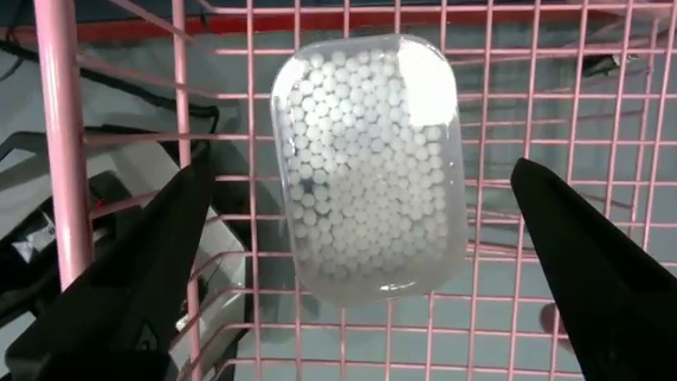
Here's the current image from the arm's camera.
Question: What depth does the camera see the tub at pixel (369, 168) at?
Answer: About 5.2 inches.

Question: Along the viewing direction, how far away is the surface at (443, 155)?
Answer: About 5.2 inches.

Question: Is the surface at (34, 201) less than 10 inches away from where the picture was taken? True or false?
Answer: False.

